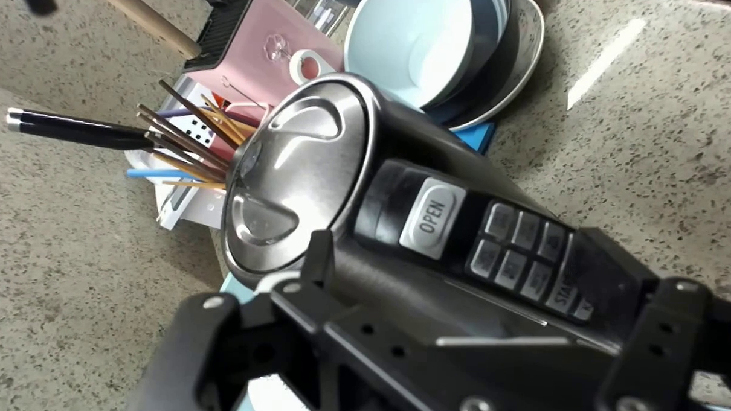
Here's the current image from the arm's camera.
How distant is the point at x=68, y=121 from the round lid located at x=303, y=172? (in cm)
Approximately 32.9 centimetres
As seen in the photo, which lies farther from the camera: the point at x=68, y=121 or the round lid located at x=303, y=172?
The point at x=68, y=121
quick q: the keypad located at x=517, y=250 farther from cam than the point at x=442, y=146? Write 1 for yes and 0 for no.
0
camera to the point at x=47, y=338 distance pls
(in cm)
Approximately 41.6 centimetres
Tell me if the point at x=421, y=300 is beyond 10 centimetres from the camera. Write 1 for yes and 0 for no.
1
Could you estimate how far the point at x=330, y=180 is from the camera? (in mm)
Approximately 192 millimetres
